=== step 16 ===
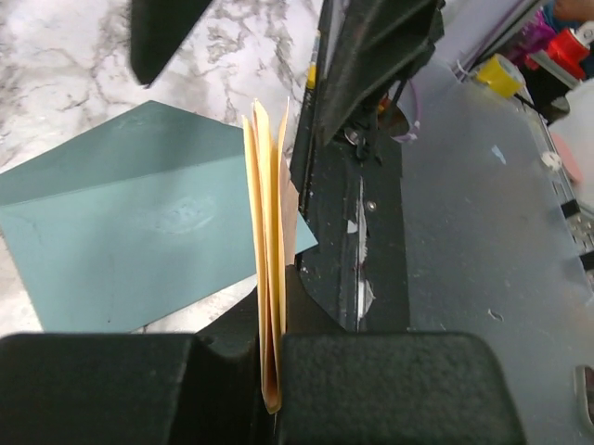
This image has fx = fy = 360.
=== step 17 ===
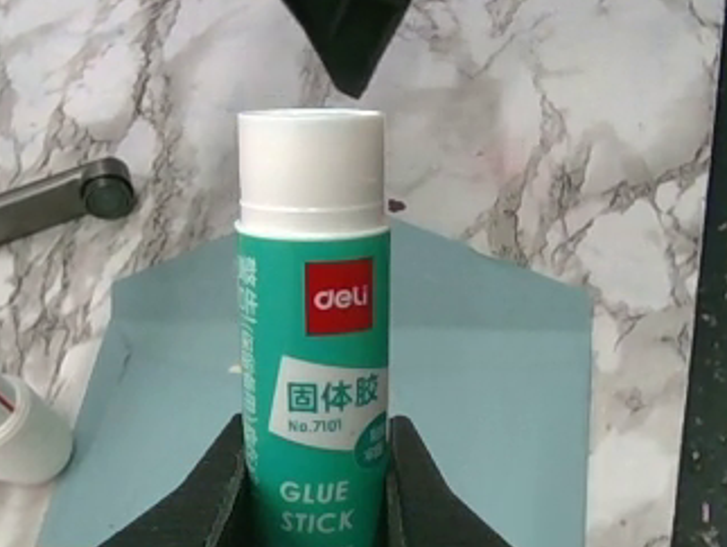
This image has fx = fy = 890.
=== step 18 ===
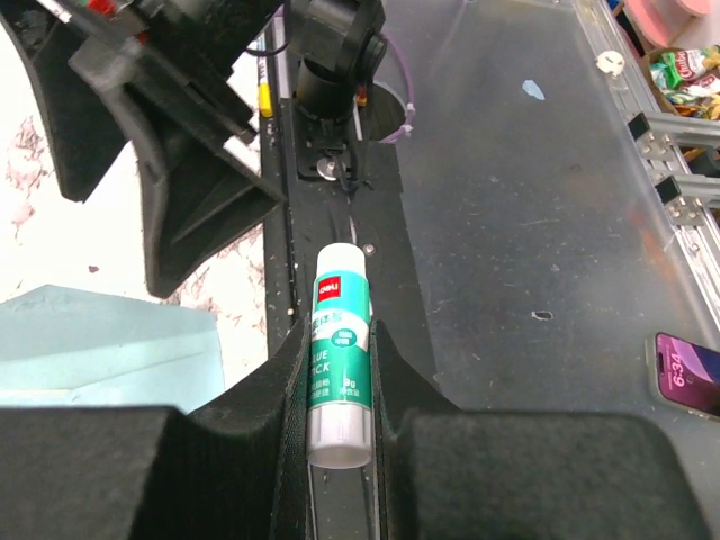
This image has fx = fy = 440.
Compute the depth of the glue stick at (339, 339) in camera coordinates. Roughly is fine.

13 cm

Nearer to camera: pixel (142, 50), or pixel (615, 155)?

pixel (142, 50)

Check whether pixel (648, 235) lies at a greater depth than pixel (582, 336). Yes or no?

yes

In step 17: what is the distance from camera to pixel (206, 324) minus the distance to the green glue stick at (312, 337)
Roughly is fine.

30 cm

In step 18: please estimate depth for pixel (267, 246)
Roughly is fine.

42 cm

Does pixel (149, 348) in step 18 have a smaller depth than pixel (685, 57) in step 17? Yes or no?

yes

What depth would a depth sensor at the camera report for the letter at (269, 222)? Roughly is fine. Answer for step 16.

8 cm

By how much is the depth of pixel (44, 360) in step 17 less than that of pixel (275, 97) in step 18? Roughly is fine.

8 cm

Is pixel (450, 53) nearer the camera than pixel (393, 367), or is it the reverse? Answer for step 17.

pixel (393, 367)

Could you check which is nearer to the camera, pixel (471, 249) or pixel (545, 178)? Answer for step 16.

pixel (471, 249)

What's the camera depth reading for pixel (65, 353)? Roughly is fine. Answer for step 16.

3 cm

